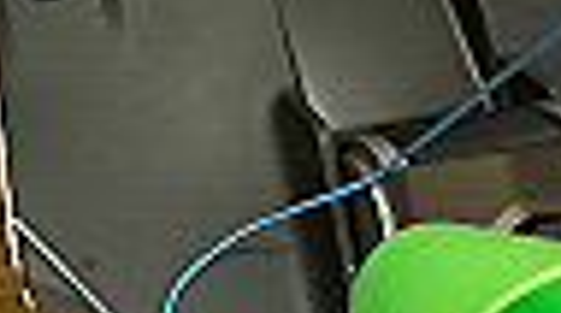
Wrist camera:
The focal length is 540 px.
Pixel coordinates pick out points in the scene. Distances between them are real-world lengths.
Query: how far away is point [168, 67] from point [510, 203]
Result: Around 26.8 centimetres.
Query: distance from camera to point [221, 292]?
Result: Approximately 37.9 centimetres.
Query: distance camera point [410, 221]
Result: Close to 33.4 centimetres.
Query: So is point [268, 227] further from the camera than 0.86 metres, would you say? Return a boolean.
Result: false
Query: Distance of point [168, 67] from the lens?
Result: Close to 41.7 centimetres.
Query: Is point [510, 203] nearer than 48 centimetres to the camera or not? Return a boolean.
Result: true
